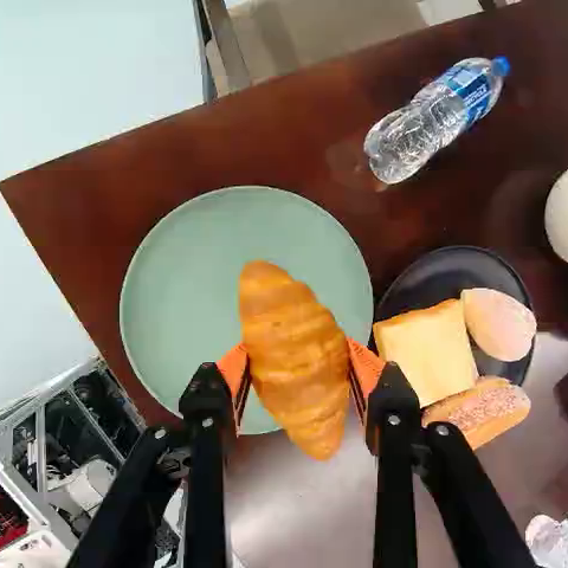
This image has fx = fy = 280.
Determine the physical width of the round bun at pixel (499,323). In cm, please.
roughly 9.2 cm
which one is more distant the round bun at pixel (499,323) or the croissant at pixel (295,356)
The round bun is further.
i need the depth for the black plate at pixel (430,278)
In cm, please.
The camera is 35.5 cm from the black plate at pixel (430,278).
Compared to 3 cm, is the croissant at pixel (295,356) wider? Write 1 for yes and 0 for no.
1
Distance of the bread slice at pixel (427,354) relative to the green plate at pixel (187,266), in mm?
~279 mm
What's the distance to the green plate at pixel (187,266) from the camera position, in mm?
282 mm, roughly.
